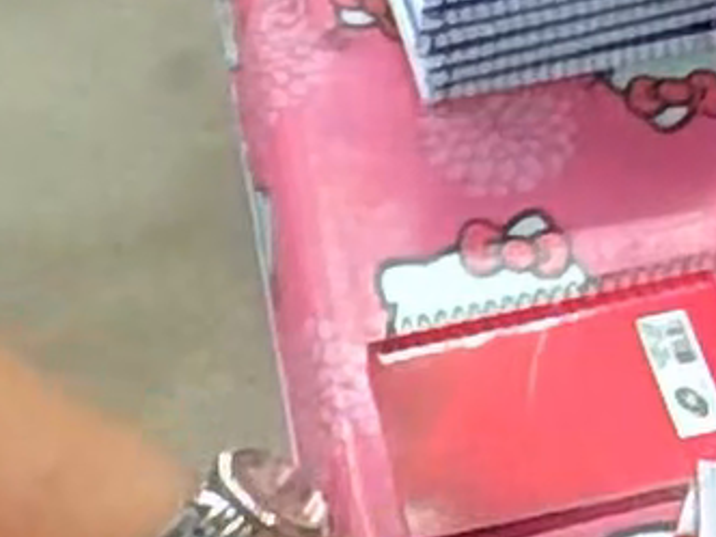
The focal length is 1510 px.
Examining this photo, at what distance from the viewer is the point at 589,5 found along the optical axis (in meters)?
0.599

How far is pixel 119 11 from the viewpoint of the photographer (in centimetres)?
166.4

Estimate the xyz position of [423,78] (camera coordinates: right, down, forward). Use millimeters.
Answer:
(27, -78, 613)

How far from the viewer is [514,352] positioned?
0.548 metres

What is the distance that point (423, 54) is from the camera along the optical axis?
0.603 m

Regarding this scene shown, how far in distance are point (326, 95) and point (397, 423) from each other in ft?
0.509

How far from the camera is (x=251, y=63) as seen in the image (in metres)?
0.662

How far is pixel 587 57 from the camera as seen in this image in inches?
24.43

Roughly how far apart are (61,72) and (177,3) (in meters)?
0.147

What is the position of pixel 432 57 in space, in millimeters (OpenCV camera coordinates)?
(30, -85, 604)

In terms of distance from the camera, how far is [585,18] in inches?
23.79

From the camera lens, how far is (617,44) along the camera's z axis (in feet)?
2.028

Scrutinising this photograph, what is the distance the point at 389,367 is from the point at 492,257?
65 mm

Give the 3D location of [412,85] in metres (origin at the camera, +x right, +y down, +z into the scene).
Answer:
(0.023, -0.076, 0.620)

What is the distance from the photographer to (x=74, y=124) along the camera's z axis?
1634 millimetres
